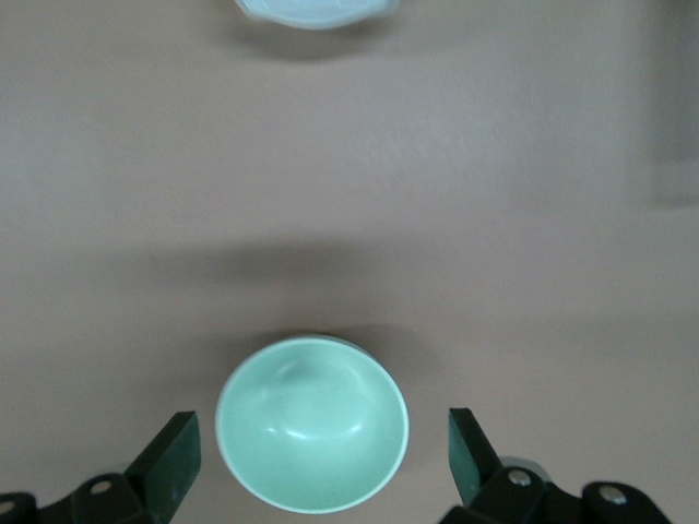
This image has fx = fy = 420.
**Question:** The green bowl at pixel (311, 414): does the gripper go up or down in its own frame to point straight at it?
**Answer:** For pointing at the green bowl at pixel (311, 414), the required vertical shift in the end effector's frame is down.

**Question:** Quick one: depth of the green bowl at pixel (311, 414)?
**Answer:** In this image, the depth of the green bowl at pixel (311, 414) is roughly 33.9 cm.

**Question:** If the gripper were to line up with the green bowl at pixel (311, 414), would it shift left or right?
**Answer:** To line up with the green bowl at pixel (311, 414), the gripper must shift left.

